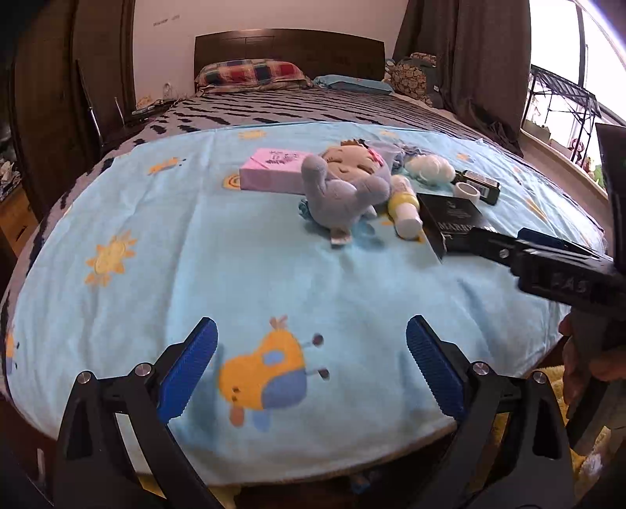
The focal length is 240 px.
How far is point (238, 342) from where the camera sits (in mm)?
123

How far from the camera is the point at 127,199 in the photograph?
0.235m

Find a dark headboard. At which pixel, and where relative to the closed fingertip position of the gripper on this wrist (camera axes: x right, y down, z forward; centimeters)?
[289, 47], offset (-17.2, -153.1, 115.0)

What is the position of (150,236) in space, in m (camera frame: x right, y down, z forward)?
(-0.149, -0.015, 0.185)

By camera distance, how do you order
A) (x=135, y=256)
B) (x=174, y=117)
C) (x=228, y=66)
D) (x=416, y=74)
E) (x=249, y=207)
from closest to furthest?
(x=135, y=256) < (x=249, y=207) < (x=174, y=117) < (x=228, y=66) < (x=416, y=74)

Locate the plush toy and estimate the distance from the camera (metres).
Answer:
[344, 188], 0.176 metres

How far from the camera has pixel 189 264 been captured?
16.1 cm

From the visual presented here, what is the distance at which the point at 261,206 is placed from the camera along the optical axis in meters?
0.222

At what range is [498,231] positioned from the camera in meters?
0.216

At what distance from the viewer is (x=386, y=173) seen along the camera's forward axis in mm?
214

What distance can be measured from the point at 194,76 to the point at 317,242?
6.040 feet

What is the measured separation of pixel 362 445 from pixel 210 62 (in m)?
1.972

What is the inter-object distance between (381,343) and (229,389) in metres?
0.087

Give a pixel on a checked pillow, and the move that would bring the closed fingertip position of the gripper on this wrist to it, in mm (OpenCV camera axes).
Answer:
(250, 74), offset (-363, -1064, 955)

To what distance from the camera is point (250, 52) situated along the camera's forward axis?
124.1cm

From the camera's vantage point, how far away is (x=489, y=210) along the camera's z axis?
248 mm

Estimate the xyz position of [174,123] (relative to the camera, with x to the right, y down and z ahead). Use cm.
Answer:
(-42.2, -39.3, 57.1)

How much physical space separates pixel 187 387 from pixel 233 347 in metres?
0.047

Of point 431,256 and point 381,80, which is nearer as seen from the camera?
point 431,256

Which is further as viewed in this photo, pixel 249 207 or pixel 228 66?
pixel 228 66

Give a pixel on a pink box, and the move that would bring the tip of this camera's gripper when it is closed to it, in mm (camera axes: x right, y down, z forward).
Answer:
(269,170), offset (-43, -118, 101)
